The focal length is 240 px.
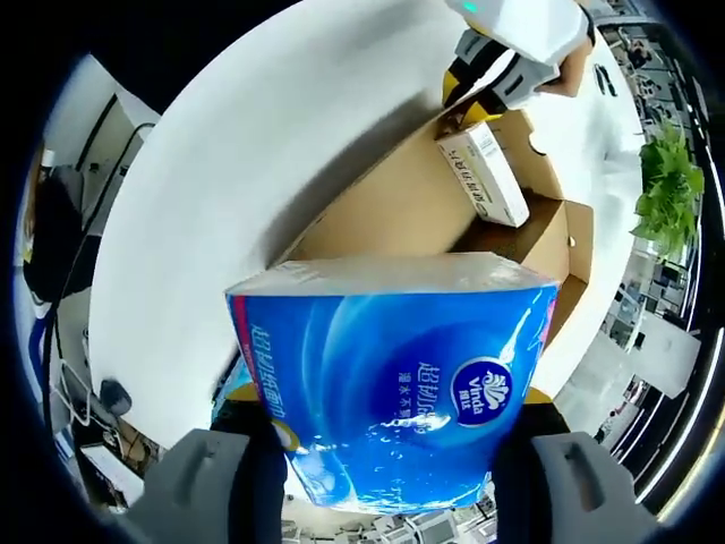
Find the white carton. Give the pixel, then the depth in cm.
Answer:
[485, 172], 20.1 cm

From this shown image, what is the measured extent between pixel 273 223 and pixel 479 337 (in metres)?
0.213

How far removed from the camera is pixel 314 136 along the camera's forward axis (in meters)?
0.197

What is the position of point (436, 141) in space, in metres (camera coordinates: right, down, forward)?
(0.063, -0.152, 0.228)

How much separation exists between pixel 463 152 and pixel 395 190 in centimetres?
8.2

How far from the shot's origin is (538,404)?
7.2 cm

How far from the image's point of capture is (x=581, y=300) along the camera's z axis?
0.472 meters

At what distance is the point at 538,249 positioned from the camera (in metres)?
0.217

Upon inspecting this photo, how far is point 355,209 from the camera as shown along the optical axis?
230mm

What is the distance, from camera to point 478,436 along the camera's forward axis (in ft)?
0.202

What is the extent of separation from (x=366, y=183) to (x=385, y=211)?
36mm

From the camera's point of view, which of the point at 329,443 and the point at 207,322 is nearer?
the point at 329,443

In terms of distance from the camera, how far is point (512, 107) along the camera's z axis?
0.142m

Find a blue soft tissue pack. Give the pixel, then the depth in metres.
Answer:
(391, 380), 0.058 metres

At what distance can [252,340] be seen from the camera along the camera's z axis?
5.9cm

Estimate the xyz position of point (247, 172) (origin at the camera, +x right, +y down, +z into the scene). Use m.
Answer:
(-0.127, -0.101, 0.187)

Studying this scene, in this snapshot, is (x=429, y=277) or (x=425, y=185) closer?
(x=429, y=277)

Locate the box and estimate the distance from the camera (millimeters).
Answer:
(431, 210), 256 millimeters

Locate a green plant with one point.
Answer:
(671,181)

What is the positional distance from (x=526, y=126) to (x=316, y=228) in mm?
238
